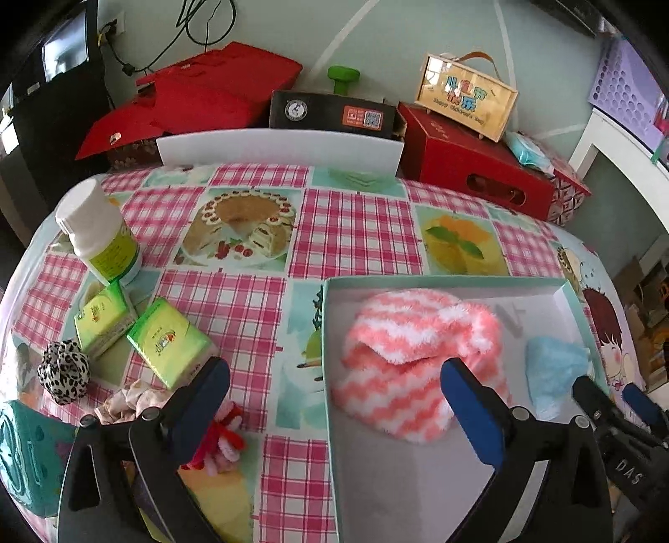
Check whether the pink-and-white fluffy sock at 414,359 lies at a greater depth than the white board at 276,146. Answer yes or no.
no

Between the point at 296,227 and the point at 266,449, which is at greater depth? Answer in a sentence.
Of the point at 296,227 and the point at 266,449, the more distant from the viewpoint is the point at 296,227.

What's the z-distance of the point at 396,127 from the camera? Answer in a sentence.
The point at 396,127 appears at a camera distance of 32.4 centimeters.

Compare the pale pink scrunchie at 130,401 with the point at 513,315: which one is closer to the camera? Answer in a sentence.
Between the pale pink scrunchie at 130,401 and the point at 513,315, the lens is nearest to the pale pink scrunchie at 130,401.

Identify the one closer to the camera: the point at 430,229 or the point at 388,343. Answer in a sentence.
Between the point at 430,229 and the point at 388,343, the one more in the foreground is the point at 388,343.

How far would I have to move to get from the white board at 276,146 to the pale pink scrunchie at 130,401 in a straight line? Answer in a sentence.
The distance from the white board at 276,146 to the pale pink scrunchie at 130,401 is 35.3 centimeters.

